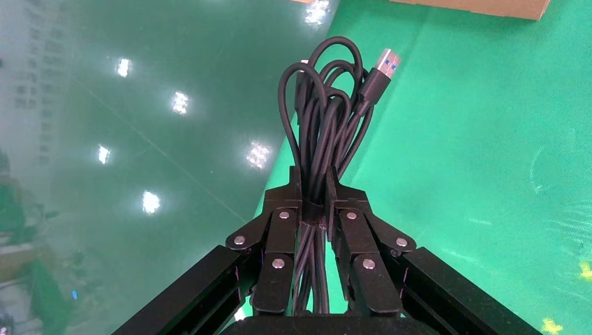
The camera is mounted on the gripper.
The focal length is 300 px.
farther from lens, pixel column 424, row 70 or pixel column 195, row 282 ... pixel column 424, row 70
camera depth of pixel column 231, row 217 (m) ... 0.484
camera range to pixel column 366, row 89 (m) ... 0.155
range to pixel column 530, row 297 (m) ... 0.285
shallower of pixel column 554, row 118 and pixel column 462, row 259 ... pixel column 554, row 118
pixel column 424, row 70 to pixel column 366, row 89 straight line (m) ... 0.200
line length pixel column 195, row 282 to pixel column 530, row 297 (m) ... 0.330
